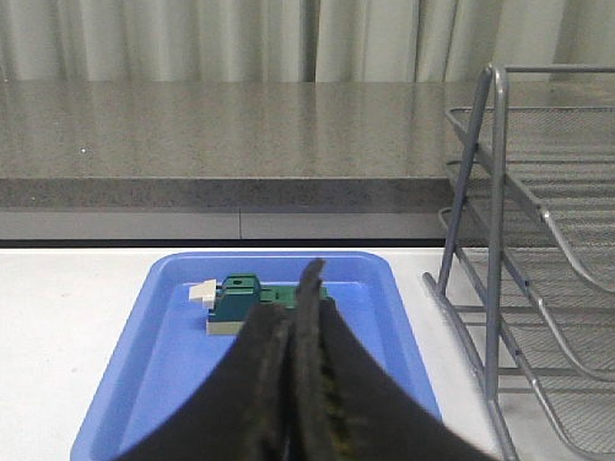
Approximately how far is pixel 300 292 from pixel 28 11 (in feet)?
4.250

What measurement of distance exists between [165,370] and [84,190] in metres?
0.303

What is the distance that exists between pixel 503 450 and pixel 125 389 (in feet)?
0.974

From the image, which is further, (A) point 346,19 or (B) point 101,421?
(A) point 346,19

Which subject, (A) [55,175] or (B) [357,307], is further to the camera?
(A) [55,175]

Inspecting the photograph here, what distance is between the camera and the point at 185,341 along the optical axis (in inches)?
22.93

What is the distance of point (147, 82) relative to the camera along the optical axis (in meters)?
1.253

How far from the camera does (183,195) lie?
74.7cm

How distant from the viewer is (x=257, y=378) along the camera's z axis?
8.8 cm

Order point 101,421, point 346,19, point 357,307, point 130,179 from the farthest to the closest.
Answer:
point 346,19, point 130,179, point 357,307, point 101,421

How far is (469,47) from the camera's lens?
124.2cm

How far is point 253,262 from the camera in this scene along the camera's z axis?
0.686 metres

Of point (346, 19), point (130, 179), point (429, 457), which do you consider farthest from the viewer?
point (346, 19)

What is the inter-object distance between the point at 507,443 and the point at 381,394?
42.6cm

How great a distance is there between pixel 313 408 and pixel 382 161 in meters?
0.738

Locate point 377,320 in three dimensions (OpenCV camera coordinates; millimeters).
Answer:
(71, 91, 617)

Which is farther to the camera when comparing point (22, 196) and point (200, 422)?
point (22, 196)

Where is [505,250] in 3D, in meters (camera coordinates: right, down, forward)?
(0.152, 0.015, 0.472)

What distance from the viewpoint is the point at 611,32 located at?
1.250m

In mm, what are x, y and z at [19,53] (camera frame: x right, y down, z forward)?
(-595, -366, 1219)

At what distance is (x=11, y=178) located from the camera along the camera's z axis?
730 mm

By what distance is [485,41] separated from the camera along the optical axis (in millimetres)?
1265
